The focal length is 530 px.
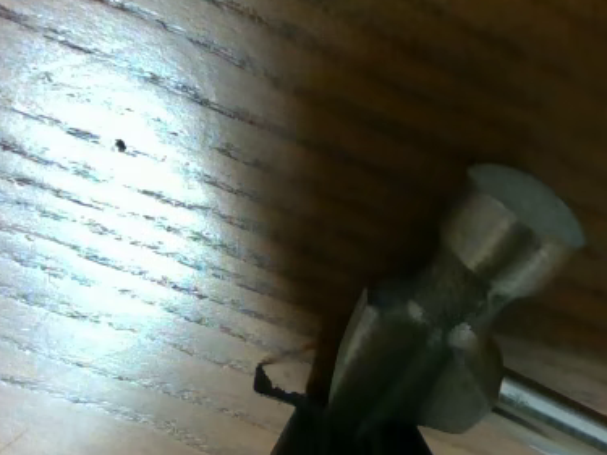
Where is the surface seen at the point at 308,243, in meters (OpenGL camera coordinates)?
(0.001, -0.002, -0.079)

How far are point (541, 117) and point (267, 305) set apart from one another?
0.162ft

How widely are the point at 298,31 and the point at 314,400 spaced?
0.208ft

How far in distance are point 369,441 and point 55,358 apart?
0.056 metres

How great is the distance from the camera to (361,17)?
0.206ft

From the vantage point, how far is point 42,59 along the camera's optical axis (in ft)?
0.222

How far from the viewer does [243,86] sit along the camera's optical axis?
0.068 metres

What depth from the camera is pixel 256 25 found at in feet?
0.210

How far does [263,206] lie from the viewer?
7.6 centimetres

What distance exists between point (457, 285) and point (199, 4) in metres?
0.049

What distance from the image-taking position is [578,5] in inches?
2.37

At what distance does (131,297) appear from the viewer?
0.086 m

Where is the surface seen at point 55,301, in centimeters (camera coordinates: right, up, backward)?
(-4.0, -1.2, -8.7)

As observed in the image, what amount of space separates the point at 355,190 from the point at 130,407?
0.199ft

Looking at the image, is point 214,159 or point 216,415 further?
point 216,415

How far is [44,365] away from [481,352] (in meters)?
0.074

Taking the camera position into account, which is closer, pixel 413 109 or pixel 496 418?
pixel 413 109

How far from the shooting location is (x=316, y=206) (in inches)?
2.99

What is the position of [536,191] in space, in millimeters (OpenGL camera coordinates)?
(32, 5, -71)

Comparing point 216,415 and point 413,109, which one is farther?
point 216,415

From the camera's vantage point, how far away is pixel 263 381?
0.094m
